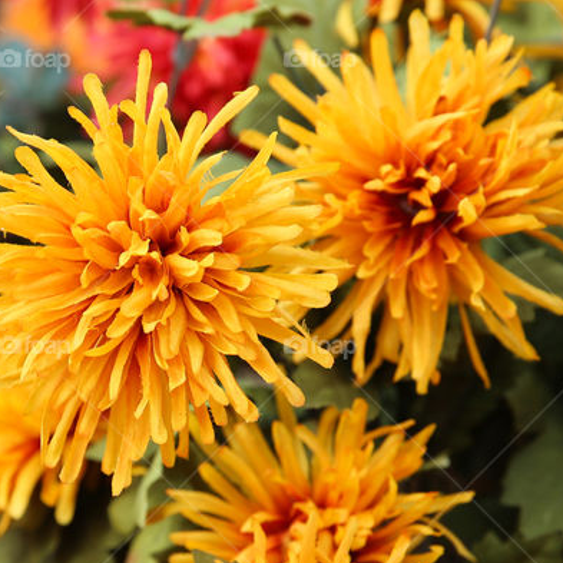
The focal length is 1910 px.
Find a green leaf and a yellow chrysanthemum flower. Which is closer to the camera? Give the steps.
Green leaf: pixel (212, 25), depth ≈ 65.3 cm
Yellow chrysanthemum flower: pixel (135, 281), depth ≈ 56.3 cm
Comparison: 56.3 < 65.3
Answer: yellow chrysanthemum flower
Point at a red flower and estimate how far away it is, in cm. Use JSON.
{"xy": [207, 58], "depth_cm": 72.0}
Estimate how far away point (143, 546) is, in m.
0.650
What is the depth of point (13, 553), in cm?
68.5
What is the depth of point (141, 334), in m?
0.568
